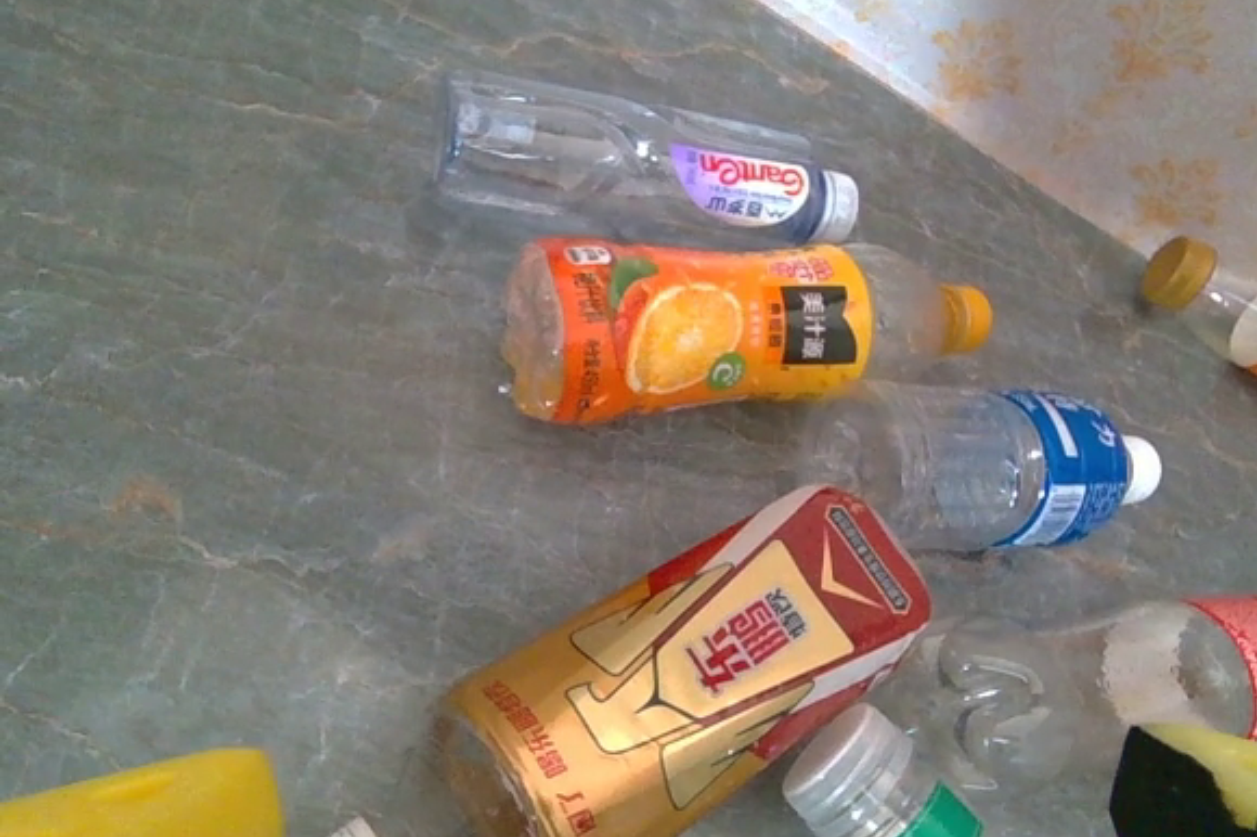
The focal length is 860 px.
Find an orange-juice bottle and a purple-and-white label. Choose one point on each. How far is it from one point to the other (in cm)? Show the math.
Orange-juice bottle: pixel (618, 330), depth ≈ 27.2 cm
Purple-and-white label: pixel (740, 189), depth ≈ 34.4 cm
Offset across the image ≈ 8.1 cm
Depth offset = 34.4 − 27.2 = 7.2 cm
Total distance = √(offset across the image² + depth offset²) = √(8.1² + 7.2²) = 10.8 cm
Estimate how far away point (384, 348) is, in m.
0.30
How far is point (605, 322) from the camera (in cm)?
27.1
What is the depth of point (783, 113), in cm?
46.3
